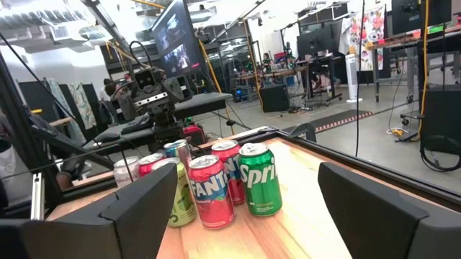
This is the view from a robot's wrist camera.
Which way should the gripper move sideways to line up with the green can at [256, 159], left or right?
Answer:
right
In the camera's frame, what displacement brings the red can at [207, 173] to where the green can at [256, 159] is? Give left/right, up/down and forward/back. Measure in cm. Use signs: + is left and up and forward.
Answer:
(-8.2, 2.3, 0.2)
